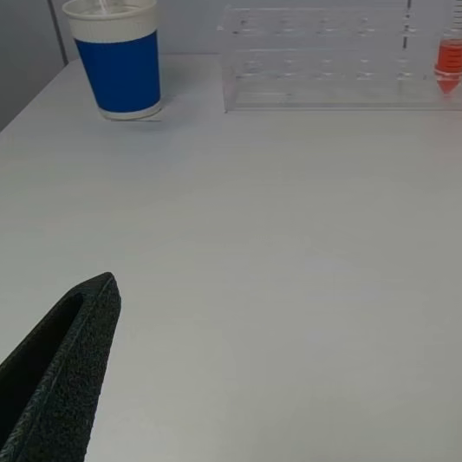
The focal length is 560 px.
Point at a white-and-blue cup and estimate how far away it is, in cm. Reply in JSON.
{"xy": [114, 29], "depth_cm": 45.8}
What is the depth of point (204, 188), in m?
0.416
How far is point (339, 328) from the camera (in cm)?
29.9
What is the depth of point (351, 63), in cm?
51.2
